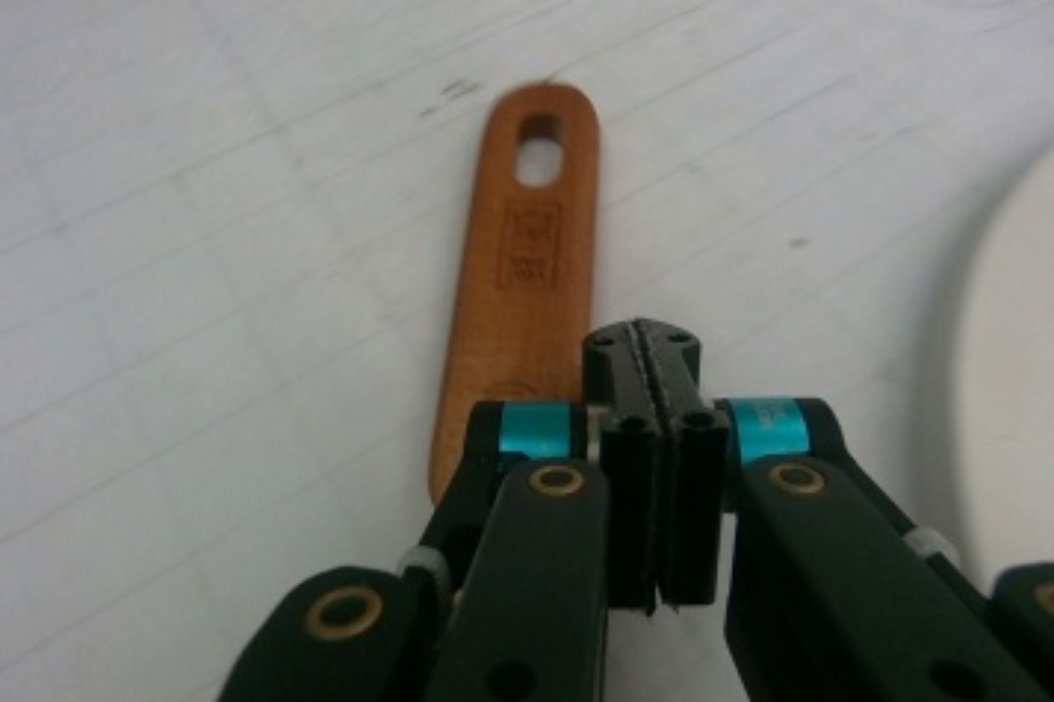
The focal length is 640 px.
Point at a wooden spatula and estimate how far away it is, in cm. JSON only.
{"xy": [524, 287], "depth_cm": 11.9}
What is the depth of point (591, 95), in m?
0.14
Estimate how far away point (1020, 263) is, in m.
0.11
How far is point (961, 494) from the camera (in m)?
0.10
